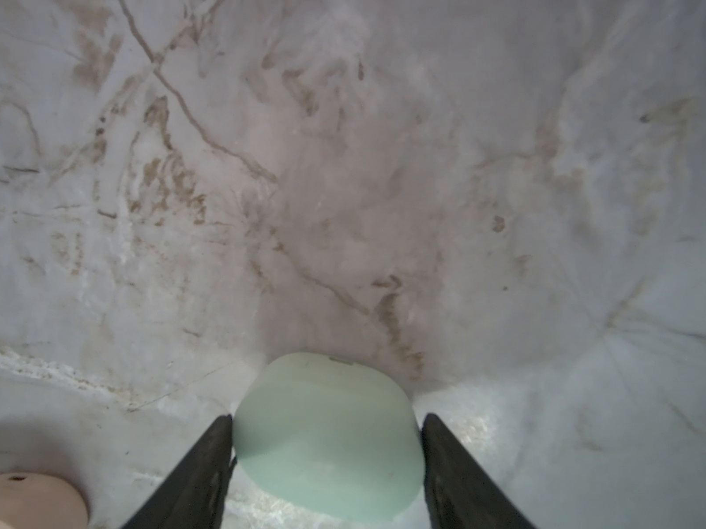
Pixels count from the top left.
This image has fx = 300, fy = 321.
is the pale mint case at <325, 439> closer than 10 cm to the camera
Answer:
Yep.
